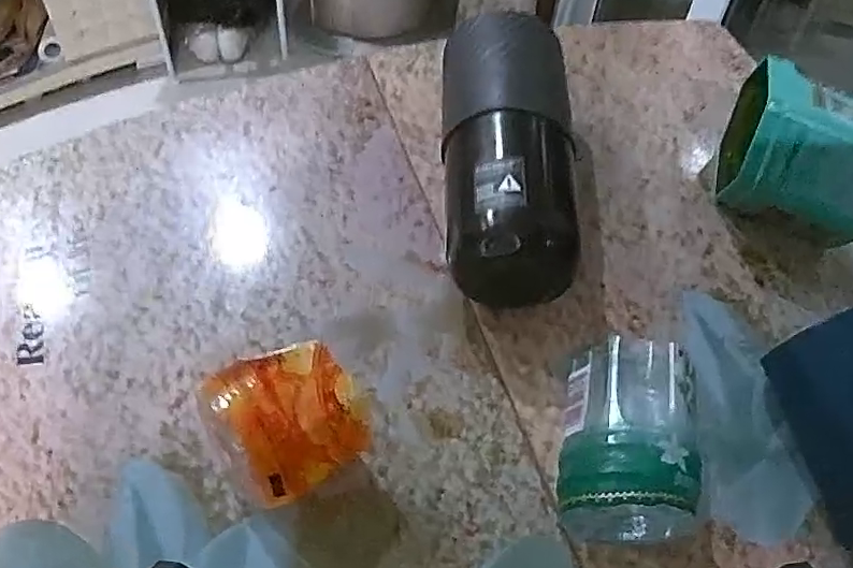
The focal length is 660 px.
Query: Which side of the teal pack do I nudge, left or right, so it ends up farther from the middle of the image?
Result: Left.
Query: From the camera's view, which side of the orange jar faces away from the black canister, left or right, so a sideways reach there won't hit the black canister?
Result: Left.
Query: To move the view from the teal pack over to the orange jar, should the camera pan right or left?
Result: Left.
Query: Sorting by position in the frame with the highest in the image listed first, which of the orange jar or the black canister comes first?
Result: The black canister.
